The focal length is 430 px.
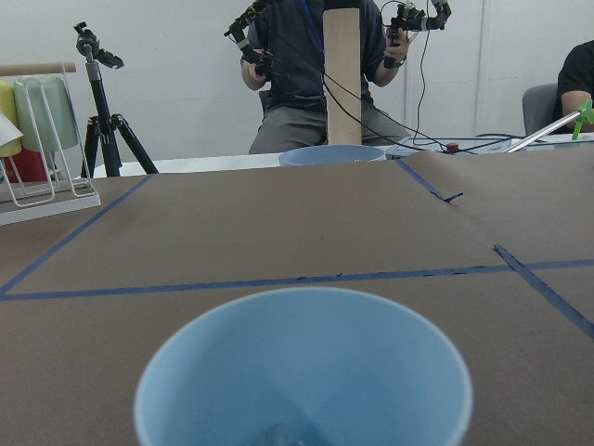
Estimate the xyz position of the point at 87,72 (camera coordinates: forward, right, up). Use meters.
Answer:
(0.796, -0.388, 0.284)

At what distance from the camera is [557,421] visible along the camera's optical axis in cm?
19.3

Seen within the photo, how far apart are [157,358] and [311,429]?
67 mm

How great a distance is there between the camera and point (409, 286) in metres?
0.31

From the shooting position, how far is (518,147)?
1041 millimetres

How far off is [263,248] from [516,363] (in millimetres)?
228

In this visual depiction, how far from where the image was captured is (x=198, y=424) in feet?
0.40

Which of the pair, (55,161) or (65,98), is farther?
(55,161)

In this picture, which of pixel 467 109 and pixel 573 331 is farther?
pixel 467 109

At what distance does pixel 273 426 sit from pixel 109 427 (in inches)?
4.16

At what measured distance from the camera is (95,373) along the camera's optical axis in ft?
0.80

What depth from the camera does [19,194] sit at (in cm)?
59.7

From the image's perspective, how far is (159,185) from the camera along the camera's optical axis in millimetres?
635

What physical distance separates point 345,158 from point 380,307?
758 millimetres

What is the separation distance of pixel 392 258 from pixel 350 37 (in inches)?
39.14

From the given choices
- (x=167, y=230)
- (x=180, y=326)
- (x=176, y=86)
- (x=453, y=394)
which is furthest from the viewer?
(x=176, y=86)

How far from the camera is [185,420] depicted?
4.54 inches

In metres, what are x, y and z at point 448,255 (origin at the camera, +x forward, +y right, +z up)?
(0.358, 0.125, -0.025)

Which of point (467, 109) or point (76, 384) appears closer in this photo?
point (76, 384)

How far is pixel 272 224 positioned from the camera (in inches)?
17.88

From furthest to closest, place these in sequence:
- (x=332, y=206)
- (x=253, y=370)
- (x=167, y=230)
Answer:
(x=332, y=206), (x=167, y=230), (x=253, y=370)

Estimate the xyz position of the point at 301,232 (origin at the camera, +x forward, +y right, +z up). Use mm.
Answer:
(426, 4, -7)
